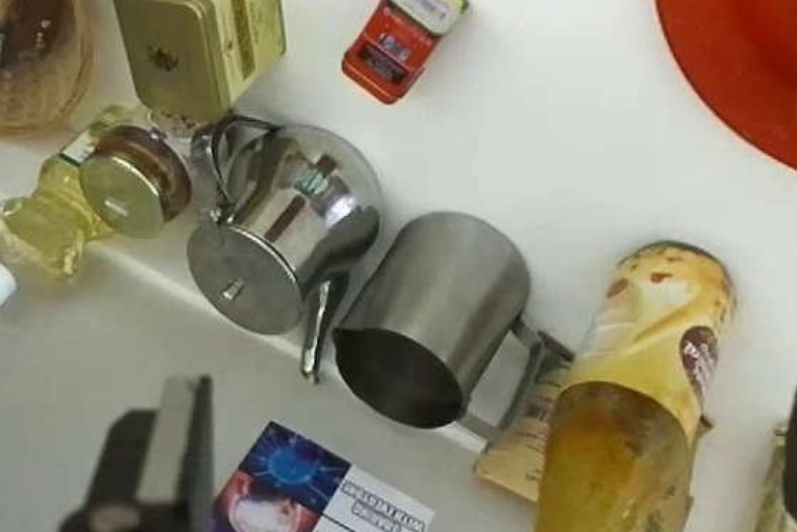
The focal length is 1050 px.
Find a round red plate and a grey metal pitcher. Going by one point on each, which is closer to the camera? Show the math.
Round red plate: pixel (716, 57), depth: about 58.2 cm
Grey metal pitcher: pixel (444, 286), depth: about 70.2 cm
Comparison: 58.2 < 70.2
Answer: round red plate
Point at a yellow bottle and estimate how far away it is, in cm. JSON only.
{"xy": [619, 432], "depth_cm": 59.4}
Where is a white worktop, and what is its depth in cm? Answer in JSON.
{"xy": [560, 116], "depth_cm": 66.6}
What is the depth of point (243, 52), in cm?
68.3
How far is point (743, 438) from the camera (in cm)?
76.3
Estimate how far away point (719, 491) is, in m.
0.750
